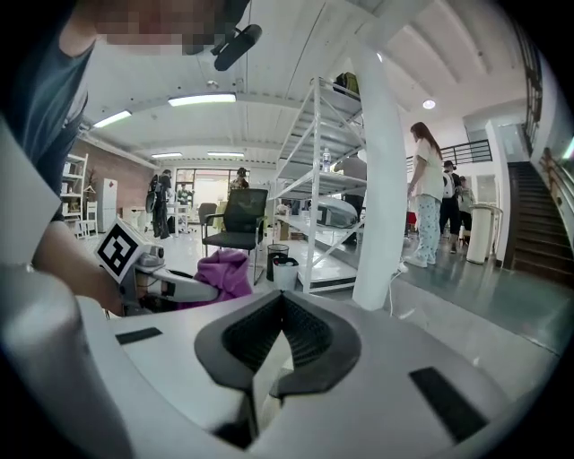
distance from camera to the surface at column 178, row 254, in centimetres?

Measured from the camera, the surface at column 178, row 254 is 177.1 centimetres away.

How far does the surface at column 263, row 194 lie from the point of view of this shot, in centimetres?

Looking through the camera, the surface at column 263, row 194 is about 158.1 centimetres away.

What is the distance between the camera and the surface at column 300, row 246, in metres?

Measured from the camera, the surface at column 300, row 246 is 2.231 metres away.

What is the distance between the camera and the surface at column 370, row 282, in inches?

The z-distance from the camera to the surface at column 370, row 282 is 36.0 inches.

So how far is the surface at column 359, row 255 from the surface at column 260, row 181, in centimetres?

The Euclidean distance from the surface at column 359, row 255 to the surface at column 260, row 181 measures 455.9 centimetres.

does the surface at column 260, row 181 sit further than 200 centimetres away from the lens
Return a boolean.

true

